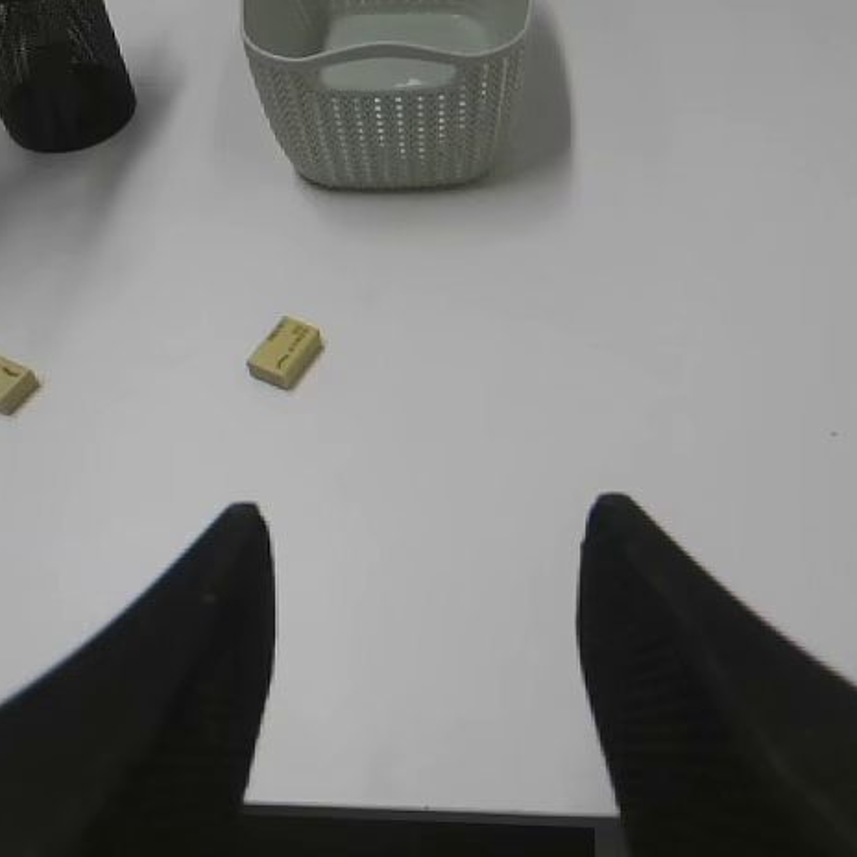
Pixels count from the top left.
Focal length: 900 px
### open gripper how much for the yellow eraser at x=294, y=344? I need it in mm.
22

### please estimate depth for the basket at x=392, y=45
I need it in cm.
42.3

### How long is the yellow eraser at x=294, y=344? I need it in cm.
3.2

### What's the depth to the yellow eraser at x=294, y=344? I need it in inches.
16.3

